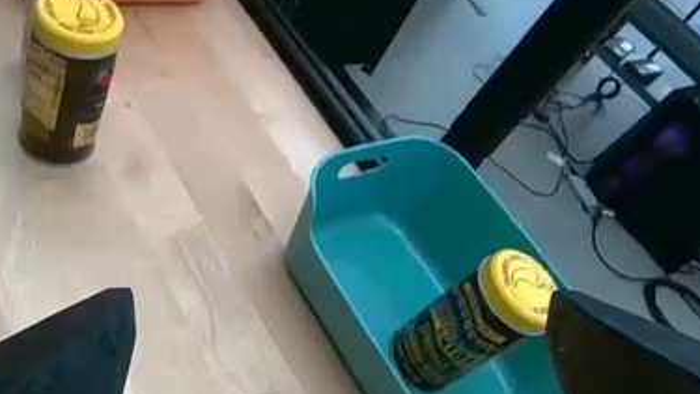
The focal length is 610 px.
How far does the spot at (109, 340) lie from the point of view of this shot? 90 mm from the camera.
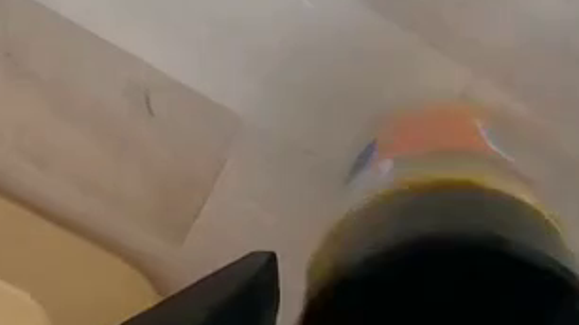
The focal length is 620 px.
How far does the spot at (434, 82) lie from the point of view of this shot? 173 mm from the camera.
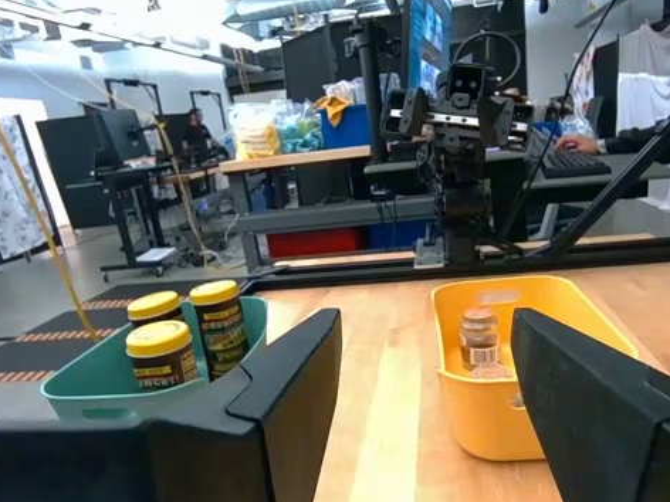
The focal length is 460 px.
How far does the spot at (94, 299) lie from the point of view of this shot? 3783 mm from the camera.
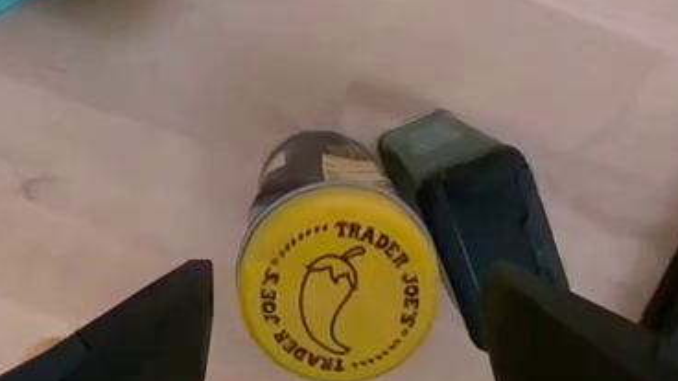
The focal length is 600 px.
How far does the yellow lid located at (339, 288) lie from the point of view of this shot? 138 mm from the camera.
